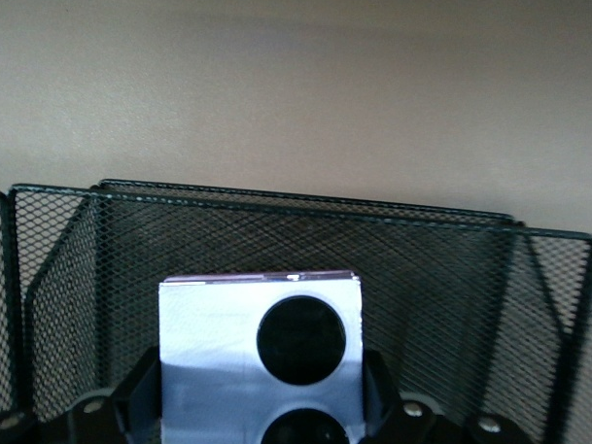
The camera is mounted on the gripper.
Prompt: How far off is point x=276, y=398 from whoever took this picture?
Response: 5.2 inches

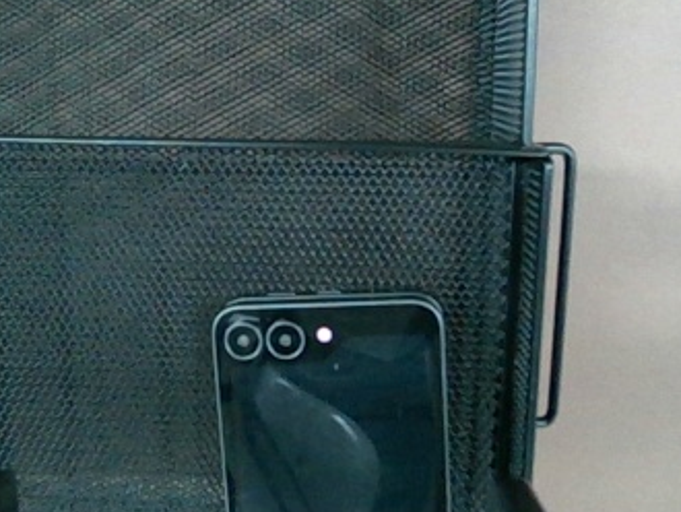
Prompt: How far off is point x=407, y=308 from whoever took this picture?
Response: 9.6 inches

